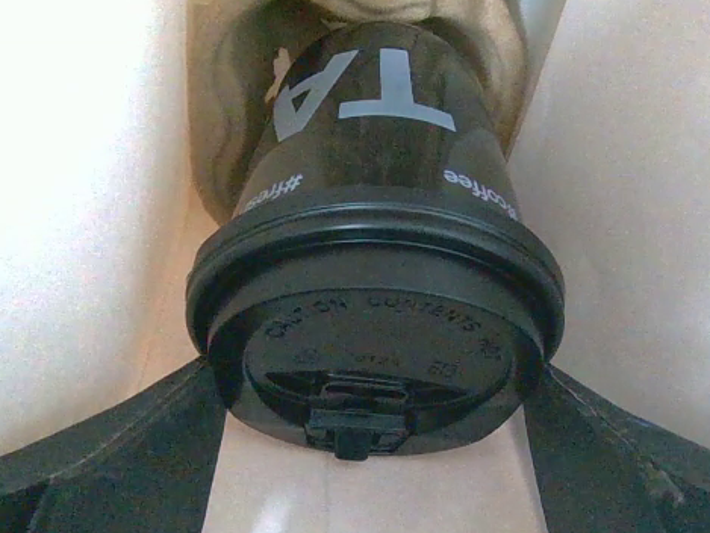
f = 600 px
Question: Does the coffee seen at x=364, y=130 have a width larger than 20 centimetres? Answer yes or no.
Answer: no

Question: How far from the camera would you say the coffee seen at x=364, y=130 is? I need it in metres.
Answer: 0.134 metres

